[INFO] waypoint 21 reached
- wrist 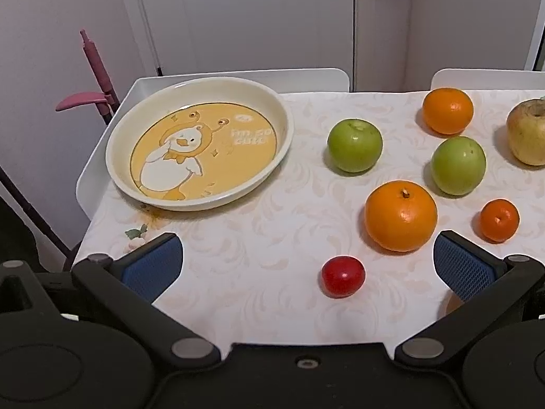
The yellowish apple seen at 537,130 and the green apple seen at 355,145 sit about 0.19 metres from each other.
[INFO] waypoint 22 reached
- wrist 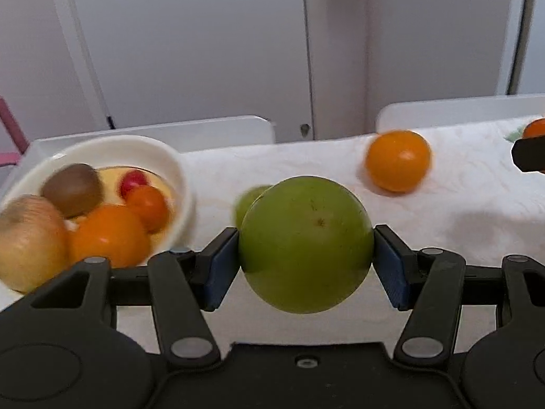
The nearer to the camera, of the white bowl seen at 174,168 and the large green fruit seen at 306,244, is the large green fruit.
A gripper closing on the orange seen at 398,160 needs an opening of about 0.05 metres.
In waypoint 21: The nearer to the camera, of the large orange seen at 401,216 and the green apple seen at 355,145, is the large orange.
